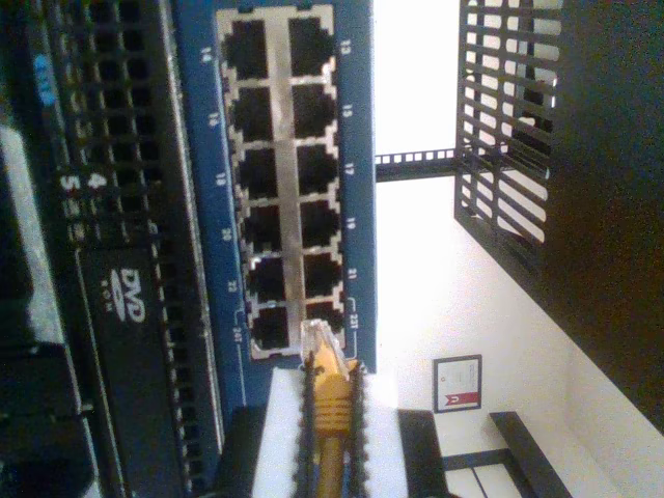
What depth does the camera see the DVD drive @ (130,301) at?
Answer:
147 millimetres
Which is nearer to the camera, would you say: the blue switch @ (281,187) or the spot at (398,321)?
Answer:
The blue switch @ (281,187)
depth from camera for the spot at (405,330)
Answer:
3017 millimetres
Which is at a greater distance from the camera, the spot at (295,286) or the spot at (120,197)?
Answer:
The spot at (295,286)
